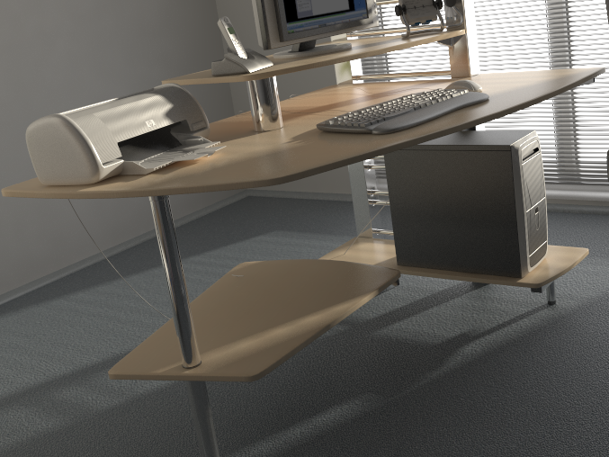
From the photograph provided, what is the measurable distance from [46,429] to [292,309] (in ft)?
2.60

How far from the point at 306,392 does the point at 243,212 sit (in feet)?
6.69

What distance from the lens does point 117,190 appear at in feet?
5.53

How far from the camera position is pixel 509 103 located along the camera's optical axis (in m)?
2.00

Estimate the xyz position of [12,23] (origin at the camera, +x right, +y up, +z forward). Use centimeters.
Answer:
(-122, 85, 333)

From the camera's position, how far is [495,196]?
2.40 metres

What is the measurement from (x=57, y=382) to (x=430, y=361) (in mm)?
1171

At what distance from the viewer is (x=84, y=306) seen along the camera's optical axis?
10.5ft

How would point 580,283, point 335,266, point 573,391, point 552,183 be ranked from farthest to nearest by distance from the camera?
point 552,183, point 580,283, point 335,266, point 573,391

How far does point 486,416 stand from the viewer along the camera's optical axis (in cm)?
199

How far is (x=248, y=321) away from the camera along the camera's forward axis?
6.80ft

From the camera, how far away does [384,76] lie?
2.81 m

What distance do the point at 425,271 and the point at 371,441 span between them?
79 centimetres

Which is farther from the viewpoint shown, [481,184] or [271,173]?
[481,184]

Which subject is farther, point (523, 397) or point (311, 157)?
point (523, 397)

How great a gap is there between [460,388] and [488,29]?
1.88 meters

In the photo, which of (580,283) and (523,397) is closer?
(523,397)

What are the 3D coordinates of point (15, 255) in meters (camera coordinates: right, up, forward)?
(-1.22, -0.11, 3.43)

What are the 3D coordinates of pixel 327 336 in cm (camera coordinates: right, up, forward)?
(8, -34, 259)

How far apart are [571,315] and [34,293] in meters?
2.19

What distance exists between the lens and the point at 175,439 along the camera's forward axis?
213 cm

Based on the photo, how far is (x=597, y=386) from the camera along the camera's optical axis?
80.7 inches

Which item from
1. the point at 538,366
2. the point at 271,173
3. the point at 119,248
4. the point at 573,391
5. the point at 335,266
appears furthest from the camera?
the point at 119,248
